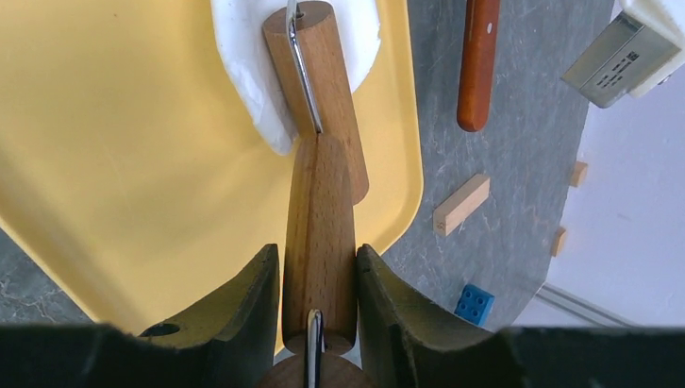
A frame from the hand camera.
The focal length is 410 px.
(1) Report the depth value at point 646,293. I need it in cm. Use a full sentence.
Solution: In camera coordinates, point 646,293 has a depth of 68.4 cm.
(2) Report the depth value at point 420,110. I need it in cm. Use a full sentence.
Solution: In camera coordinates, point 420,110 has a depth of 30.8 cm.
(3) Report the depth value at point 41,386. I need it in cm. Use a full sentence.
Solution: In camera coordinates, point 41,386 has a depth of 3.0 cm.
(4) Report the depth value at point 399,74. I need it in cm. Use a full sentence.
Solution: In camera coordinates, point 399,74 has a depth of 26.5 cm.
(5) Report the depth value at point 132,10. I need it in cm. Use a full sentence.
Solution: In camera coordinates, point 132,10 has a depth of 15.0 cm.
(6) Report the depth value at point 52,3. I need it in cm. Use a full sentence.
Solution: In camera coordinates, point 52,3 has a depth of 13.2 cm.
